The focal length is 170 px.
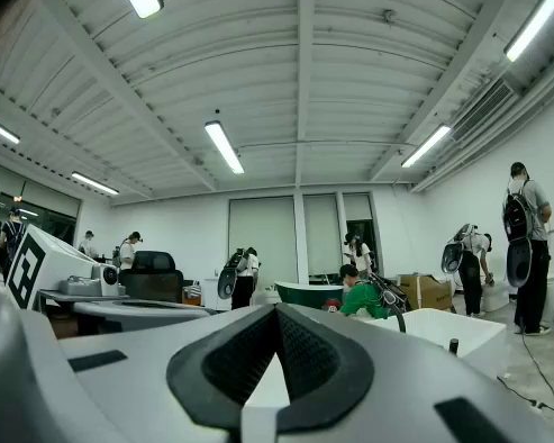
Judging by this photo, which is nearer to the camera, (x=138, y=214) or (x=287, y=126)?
(x=287, y=126)

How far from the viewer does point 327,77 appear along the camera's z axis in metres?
1.500

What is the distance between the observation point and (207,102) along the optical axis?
1755mm

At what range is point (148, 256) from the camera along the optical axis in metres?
1.116

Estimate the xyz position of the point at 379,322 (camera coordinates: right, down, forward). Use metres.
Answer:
(0.789, 0.779, 1.085)

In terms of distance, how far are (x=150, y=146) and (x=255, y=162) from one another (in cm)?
194.4

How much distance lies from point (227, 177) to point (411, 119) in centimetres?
361.8

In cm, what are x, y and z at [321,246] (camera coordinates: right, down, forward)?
(101.5, 57.2, 374.3)

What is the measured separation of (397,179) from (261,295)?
4161 millimetres

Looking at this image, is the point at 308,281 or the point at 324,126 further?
the point at 308,281

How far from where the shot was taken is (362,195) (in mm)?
3983

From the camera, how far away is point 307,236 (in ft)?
12.490

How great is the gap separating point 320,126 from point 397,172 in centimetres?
257.0

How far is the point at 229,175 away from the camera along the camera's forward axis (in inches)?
142.86

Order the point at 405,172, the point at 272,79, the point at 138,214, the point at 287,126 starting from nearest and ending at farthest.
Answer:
1. the point at 272,79
2. the point at 287,126
3. the point at 405,172
4. the point at 138,214

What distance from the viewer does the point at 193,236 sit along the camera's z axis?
388.1 cm

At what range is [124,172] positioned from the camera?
2.964 metres
